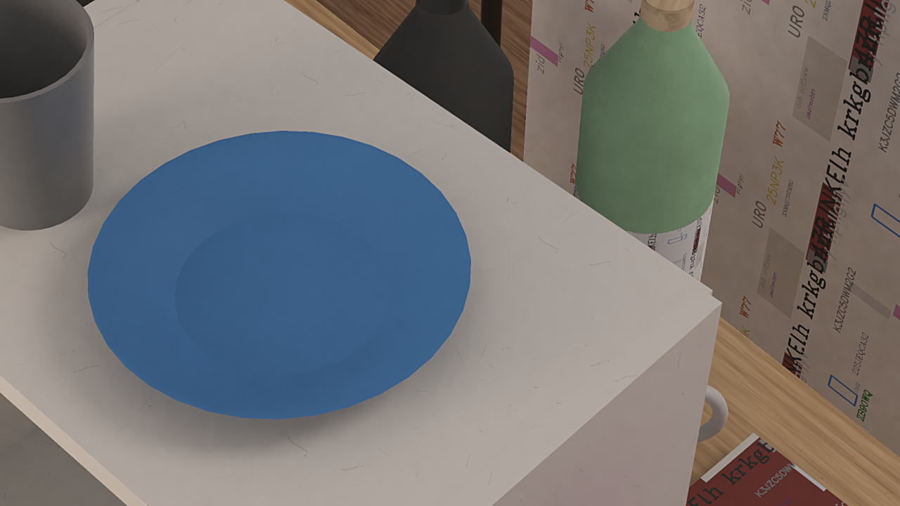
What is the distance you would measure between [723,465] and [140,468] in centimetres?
47.6

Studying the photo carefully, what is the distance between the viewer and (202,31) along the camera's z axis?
1.111 metres

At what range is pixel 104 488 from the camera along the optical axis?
1.250 m

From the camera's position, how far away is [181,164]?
101.2cm

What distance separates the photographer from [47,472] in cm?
125.8

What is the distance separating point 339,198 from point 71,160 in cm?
13.7

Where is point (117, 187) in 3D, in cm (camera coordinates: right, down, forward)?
(-17.3, -3.4, 103.1)

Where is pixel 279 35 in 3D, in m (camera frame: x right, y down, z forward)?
(-0.096, -0.122, 1.110)

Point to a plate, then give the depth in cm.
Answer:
(279,275), 98.7 cm

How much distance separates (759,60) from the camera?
5.445 feet

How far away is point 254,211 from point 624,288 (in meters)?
0.193

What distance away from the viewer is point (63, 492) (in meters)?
1.248

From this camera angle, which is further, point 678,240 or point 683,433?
point 678,240

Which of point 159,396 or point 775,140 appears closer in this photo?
point 159,396

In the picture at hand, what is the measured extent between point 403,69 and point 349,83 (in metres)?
0.082

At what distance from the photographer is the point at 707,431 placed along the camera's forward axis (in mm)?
1266

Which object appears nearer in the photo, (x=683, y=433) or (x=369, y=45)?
(x=683, y=433)

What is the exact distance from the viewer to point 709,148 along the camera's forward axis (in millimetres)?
1178
